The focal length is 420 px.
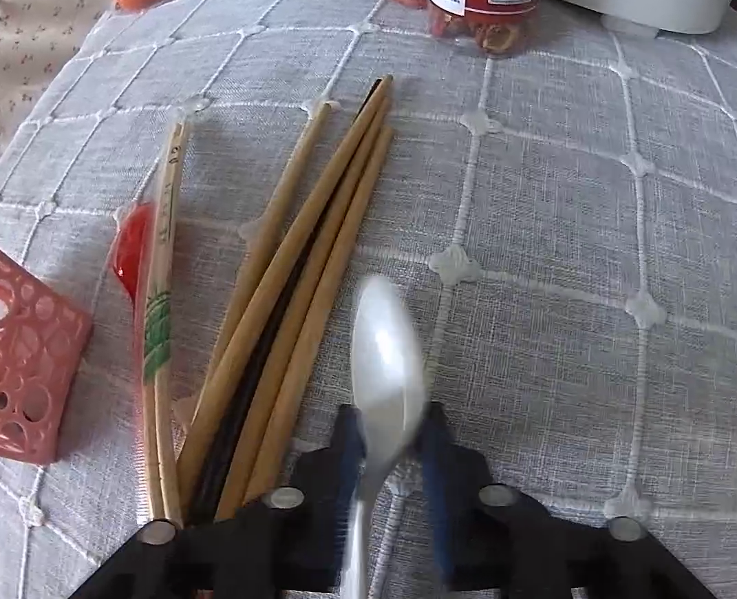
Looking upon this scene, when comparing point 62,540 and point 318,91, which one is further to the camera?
point 318,91

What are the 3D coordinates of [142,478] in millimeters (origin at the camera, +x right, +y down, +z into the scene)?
(-68, 52, 105)

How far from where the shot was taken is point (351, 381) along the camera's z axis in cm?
12.9

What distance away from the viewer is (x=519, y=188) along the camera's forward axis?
0.495 ft

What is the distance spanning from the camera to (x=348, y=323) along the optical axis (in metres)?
0.138

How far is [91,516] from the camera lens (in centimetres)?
11.8

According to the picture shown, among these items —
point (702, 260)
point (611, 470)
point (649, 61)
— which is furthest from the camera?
point (649, 61)

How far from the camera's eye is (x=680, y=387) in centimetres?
11.4

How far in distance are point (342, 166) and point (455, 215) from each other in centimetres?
4.7

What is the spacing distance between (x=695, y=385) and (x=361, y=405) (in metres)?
0.116

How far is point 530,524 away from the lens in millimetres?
67

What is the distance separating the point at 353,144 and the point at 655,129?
14.4 cm

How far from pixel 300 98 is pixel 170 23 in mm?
171

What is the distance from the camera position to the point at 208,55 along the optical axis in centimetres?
21.2

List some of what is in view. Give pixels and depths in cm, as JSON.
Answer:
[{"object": "grey cloth", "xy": [596, 252], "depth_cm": 13.7}, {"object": "white plastic spoon", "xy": [385, 354], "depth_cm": 12.3}]

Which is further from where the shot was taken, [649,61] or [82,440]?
[649,61]

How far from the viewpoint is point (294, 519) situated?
73 mm

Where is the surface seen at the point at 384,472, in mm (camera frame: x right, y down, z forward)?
(4, 48, 112)
